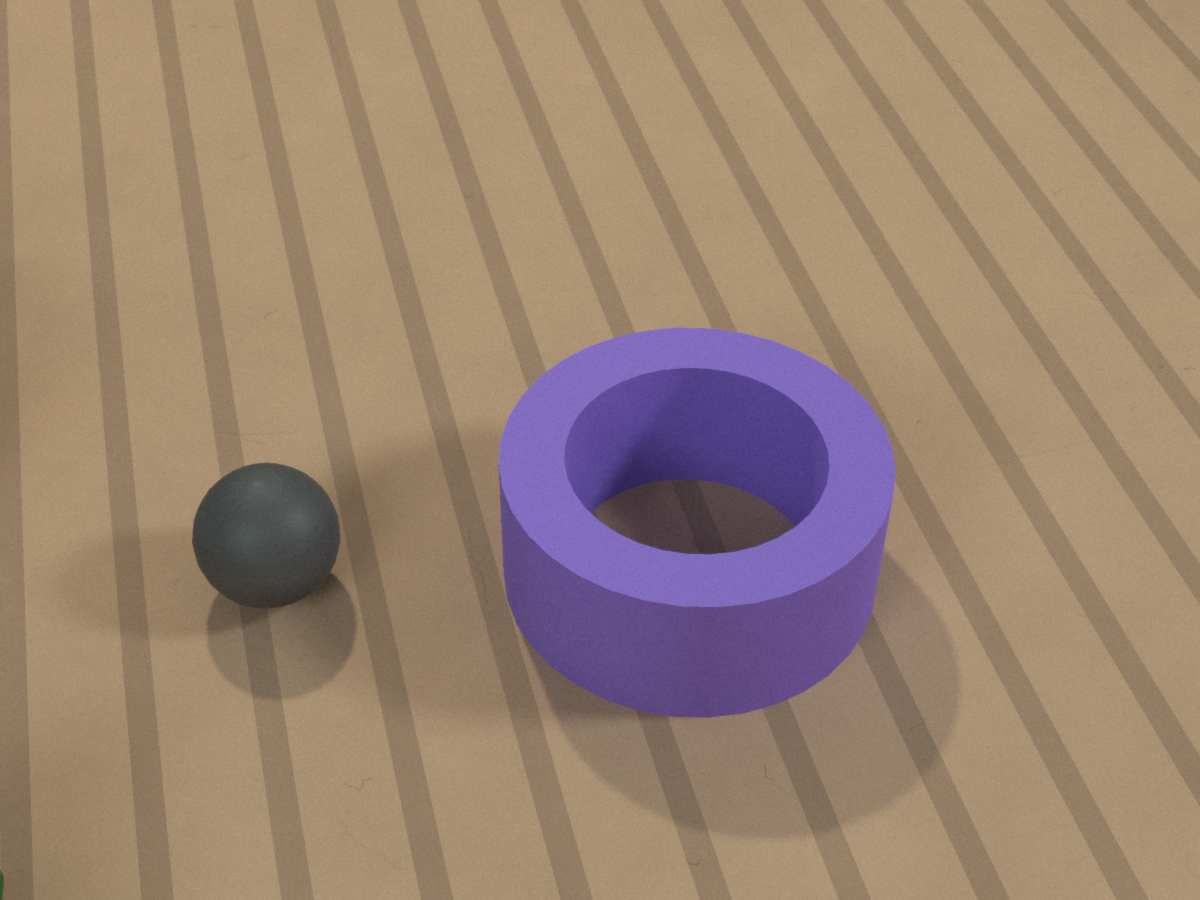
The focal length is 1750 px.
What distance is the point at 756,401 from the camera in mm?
530

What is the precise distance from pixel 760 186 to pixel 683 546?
0.630 ft

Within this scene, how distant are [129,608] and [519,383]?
0.151 meters

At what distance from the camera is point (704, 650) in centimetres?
47.3

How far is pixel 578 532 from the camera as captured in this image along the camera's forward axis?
0.479 m

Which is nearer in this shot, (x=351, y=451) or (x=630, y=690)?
(x=630, y=690)

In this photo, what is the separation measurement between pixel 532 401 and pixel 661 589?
82 millimetres

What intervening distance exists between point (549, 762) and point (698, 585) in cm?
6.7

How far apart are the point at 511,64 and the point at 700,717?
346 millimetres

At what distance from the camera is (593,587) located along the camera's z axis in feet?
1.534

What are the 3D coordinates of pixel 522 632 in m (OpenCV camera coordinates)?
(-0.023, 0.054, 0.515)

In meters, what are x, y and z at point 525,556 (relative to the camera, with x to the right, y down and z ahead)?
(-0.021, 0.030, 0.487)

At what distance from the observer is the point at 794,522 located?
54.6 cm

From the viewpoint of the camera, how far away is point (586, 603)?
47.4cm

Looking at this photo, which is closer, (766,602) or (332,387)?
(766,602)

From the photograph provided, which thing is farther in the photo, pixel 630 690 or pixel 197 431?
pixel 197 431

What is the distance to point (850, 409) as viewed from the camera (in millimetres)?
515

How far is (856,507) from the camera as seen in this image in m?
0.487

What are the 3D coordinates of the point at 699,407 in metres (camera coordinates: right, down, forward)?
(0.031, -0.013, 0.539)

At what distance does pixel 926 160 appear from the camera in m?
0.689

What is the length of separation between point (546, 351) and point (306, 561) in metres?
0.141
